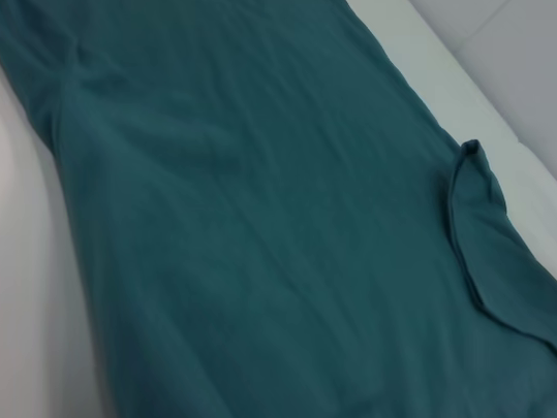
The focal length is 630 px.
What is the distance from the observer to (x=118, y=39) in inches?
13.78

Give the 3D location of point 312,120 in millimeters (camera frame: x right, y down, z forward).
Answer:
(25, -65, 461)

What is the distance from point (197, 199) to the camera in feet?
0.97

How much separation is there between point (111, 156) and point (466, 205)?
1.237ft

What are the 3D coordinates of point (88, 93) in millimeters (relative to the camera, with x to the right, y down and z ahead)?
(-88, -54, 292)

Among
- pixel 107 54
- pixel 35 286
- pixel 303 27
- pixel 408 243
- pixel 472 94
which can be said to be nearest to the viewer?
pixel 35 286

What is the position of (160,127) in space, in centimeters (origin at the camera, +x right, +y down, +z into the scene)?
(-5.9, -4.1, 31.7)

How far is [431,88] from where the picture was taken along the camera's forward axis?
2.589 ft

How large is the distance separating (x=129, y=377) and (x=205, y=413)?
0.03 m

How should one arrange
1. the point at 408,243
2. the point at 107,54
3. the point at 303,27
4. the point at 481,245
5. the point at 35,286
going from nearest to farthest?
the point at 35,286, the point at 107,54, the point at 408,243, the point at 481,245, the point at 303,27

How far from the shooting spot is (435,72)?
86.5 centimetres

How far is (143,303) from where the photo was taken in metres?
0.23

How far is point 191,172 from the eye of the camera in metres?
0.31

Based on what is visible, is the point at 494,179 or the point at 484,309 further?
the point at 494,179

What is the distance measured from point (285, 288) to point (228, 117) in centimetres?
12.6

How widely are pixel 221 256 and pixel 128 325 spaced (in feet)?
0.22

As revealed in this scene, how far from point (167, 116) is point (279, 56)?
0.653ft

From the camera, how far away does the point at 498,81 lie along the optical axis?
3.304ft

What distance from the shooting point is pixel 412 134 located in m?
0.60

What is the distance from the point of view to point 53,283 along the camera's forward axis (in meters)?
0.22

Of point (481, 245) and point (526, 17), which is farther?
point (526, 17)

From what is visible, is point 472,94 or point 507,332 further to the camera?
point 472,94

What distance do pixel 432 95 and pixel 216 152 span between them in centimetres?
49.3
